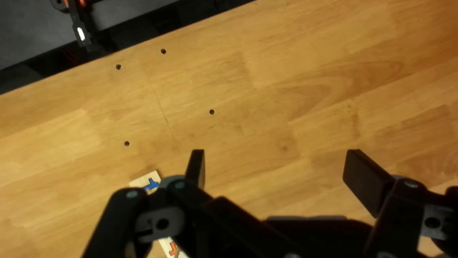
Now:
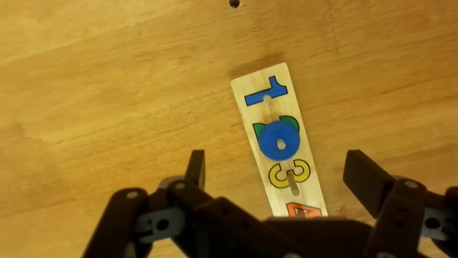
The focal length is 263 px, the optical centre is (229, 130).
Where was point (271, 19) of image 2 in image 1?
[146, 149]
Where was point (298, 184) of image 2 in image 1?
hidden
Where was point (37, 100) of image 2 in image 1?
[19, 204]
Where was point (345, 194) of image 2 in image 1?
hidden
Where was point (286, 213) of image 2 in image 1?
[171, 248]
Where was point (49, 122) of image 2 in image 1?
[26, 216]
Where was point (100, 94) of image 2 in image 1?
[57, 196]
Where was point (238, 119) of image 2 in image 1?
hidden
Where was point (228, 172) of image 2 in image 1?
hidden
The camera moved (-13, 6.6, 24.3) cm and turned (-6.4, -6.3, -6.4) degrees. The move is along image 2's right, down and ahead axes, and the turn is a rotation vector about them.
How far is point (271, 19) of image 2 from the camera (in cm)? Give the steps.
Match in image 1: (146, 149)
Lens distortion: small
Without the rotation = (146, 149) rotated by (6.4, 6.3, 6.4) degrees = (177, 112)
Parallax in x = 177 − 271 = -94 px
Pixels from centre = 177 − 229 = -52 px
Depth = (focal length × move right − pixels from centre × move ahead) / parallax = (263 × (-13) − (-52) × 24.3) / (-94) = (-3419 − (-1263.6)) / (-94) = -2155.4 / (-94) = 22.9 cm
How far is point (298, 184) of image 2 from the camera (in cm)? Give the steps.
Match in image 1: hidden, so can't triangulate
Depth ≈ 26.0 cm
